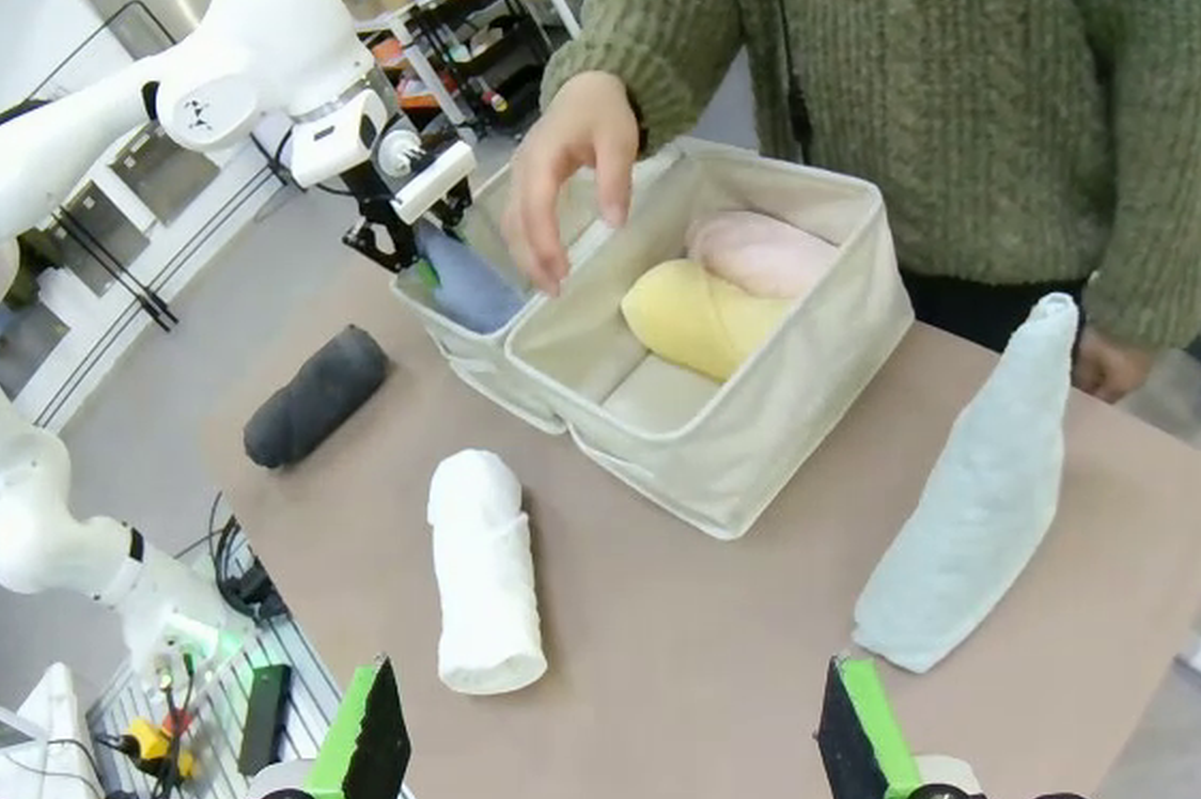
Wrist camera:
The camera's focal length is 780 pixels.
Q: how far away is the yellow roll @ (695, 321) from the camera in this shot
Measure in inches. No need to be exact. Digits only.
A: 26
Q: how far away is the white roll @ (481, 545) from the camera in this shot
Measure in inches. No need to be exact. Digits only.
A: 25
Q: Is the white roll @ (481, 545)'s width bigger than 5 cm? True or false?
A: true
